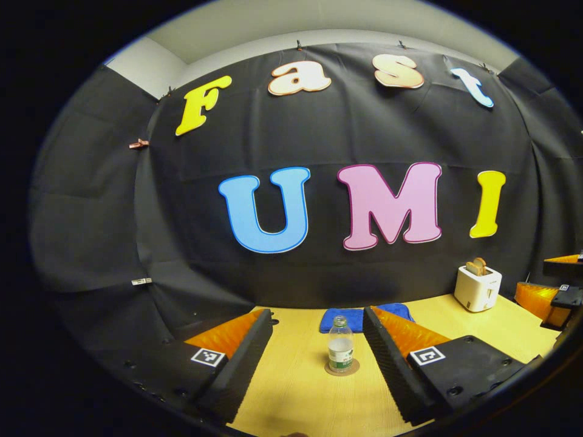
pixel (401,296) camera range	23.3 inches
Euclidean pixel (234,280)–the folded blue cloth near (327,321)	15.6 inches
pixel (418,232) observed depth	20.3 inches
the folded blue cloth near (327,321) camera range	22.7 inches
